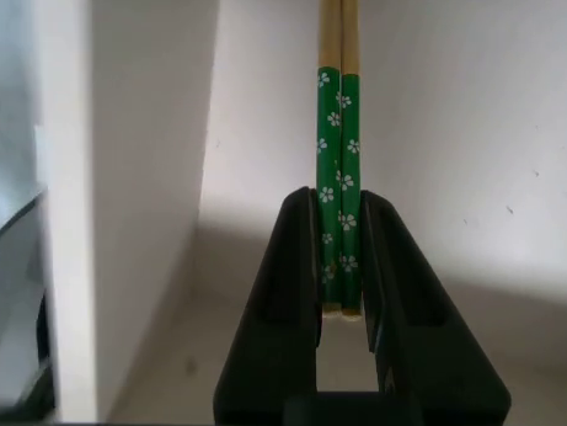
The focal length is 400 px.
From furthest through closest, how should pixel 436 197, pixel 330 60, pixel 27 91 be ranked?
pixel 27 91, pixel 436 197, pixel 330 60

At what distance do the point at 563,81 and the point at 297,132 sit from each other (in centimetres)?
16.3

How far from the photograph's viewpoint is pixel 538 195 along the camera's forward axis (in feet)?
0.840

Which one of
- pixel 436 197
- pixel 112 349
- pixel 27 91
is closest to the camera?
pixel 112 349

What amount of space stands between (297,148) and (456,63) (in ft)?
0.363

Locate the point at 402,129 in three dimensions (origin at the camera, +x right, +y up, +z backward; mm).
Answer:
(77, 53, -254)

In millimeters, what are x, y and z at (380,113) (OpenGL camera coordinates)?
(62, 63, -252)

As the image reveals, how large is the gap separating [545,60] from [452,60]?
0.053 meters

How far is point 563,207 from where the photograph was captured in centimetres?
25.6

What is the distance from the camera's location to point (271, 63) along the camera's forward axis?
0.247 metres

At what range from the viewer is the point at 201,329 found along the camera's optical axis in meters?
0.293

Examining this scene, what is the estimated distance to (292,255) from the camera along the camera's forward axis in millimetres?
102

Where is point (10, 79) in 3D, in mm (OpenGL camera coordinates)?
(-481, 236, -734)

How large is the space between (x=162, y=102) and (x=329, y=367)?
0.651 feet

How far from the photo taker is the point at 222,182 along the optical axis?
0.288 m

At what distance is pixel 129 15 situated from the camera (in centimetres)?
14.0

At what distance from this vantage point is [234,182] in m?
0.287

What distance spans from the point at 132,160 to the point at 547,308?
300 mm

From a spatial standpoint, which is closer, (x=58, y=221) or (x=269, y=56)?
(x=58, y=221)

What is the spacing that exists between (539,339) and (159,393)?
0.908ft

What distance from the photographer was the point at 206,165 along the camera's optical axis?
28.4 centimetres

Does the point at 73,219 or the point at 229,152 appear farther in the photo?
the point at 229,152
